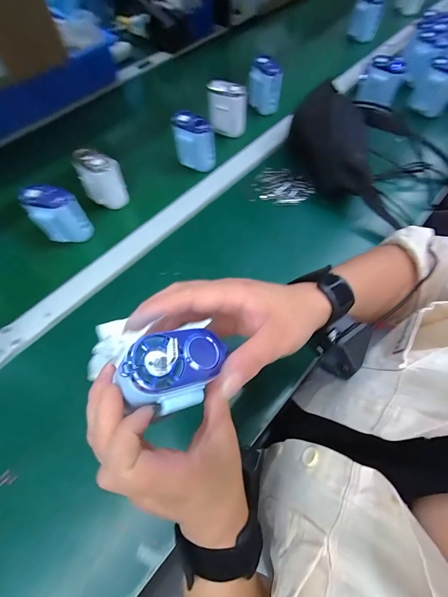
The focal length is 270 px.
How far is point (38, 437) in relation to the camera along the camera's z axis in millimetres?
418

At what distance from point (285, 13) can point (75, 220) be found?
114.9 cm

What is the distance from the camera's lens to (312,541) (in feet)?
0.568

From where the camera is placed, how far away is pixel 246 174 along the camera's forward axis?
1.655 feet

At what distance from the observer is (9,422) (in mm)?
401

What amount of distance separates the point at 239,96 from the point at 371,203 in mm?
313

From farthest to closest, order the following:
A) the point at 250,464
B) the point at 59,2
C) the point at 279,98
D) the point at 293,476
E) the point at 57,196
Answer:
the point at 59,2 > the point at 279,98 > the point at 57,196 > the point at 250,464 > the point at 293,476

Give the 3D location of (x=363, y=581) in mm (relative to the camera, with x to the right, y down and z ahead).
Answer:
(78, 159, 150)

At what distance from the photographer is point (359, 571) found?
0.503ft

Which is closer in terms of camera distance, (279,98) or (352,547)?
(352,547)

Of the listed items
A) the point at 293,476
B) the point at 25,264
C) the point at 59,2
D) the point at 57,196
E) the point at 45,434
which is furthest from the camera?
the point at 59,2

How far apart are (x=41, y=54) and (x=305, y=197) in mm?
583

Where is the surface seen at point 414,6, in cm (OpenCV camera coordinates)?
(54.4, -83.3, 76.2)

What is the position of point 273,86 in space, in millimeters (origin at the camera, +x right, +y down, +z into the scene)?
(101, -430, 543)

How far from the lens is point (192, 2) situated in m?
0.708

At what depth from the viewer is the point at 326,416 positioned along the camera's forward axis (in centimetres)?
25.3

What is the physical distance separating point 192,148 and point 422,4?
899 mm

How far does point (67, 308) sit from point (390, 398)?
41.2cm

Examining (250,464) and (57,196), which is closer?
(250,464)

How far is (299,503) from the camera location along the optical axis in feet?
0.650

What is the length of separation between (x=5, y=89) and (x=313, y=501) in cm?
82.0

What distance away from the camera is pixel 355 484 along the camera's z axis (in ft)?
0.600

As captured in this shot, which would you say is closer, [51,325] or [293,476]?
[293,476]
